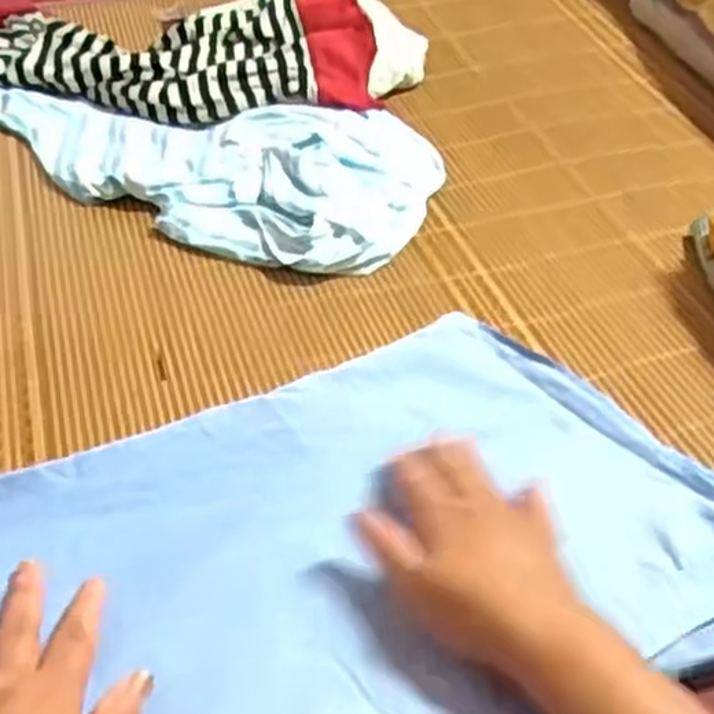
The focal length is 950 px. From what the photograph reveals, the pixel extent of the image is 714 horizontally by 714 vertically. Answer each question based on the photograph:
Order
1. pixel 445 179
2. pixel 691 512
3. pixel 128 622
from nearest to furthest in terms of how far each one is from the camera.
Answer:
pixel 128 622 < pixel 691 512 < pixel 445 179

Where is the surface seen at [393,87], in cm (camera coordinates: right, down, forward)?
(3.8, -28.0, 97.7)

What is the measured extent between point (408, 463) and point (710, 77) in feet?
2.061

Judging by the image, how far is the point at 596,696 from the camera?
420 mm

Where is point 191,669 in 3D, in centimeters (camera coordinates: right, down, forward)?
(-8.5, 16.1, 49.0)

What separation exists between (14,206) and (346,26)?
392mm

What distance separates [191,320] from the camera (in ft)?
2.280

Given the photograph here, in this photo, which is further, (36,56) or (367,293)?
(36,56)

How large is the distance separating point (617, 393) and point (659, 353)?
0.188ft

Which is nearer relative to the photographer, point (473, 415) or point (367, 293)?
point (473, 415)

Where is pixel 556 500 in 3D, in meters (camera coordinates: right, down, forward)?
(0.124, 0.089, 0.590)

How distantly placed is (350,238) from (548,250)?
0.576 feet

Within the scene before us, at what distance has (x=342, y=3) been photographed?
0.994 m

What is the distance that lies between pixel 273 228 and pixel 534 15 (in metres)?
0.568

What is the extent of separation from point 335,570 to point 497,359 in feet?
0.690

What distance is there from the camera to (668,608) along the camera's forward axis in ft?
1.718

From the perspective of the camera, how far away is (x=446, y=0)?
1171mm

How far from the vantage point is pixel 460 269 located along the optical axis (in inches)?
30.60

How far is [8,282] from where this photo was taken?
719mm

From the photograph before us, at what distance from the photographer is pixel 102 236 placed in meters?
0.766

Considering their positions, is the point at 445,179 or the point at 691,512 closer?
the point at 691,512

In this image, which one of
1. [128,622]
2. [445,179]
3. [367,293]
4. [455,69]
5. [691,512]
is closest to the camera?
[128,622]

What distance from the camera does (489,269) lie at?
0.780 meters
